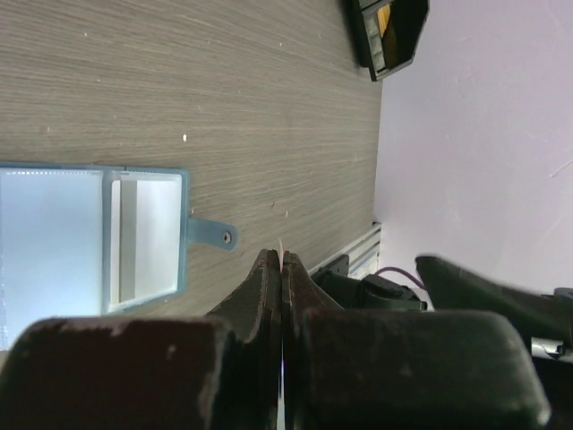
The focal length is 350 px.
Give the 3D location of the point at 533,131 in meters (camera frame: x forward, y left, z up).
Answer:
(0.618, -0.437, 0.152)

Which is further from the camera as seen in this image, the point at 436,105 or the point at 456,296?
the point at 436,105

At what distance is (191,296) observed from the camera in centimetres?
31.4

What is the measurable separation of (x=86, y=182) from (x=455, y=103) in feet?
2.188

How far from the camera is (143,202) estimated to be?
0.248 meters

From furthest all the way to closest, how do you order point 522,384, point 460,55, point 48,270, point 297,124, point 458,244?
point 458,244
point 460,55
point 297,124
point 48,270
point 522,384

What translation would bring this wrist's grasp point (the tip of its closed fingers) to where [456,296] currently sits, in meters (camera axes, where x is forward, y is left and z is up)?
(0.052, -0.101, -0.027)

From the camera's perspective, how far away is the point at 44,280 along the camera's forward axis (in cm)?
19.5

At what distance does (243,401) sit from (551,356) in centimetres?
22.9

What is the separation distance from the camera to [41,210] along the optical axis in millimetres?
188

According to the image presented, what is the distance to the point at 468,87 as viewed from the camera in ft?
2.139

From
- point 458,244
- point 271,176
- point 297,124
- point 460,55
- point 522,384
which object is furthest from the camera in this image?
point 458,244

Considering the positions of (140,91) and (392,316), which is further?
(140,91)

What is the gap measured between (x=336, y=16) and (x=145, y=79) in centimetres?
33.8

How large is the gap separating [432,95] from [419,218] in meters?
0.249

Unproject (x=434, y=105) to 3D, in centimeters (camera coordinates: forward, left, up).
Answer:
(68.5, -28.9, 21.9)

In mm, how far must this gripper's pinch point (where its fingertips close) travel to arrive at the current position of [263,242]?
256

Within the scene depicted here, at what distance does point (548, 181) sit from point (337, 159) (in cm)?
39.8

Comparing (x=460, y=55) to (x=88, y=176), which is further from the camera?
(x=460, y=55)

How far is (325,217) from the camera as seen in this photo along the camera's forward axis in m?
0.540

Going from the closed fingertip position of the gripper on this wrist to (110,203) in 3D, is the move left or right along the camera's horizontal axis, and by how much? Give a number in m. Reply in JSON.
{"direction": "left", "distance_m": 0.112}

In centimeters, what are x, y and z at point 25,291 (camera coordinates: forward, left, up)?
(18.8, 14.2, -4.0)

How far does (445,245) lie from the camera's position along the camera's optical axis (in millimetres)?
735

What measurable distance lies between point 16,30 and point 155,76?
8.5 centimetres

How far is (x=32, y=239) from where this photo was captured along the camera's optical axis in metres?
0.187

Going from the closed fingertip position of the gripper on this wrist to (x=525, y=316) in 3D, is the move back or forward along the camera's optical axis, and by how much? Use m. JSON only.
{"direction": "forward", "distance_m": 0.040}

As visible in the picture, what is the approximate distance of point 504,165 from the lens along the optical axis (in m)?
0.650
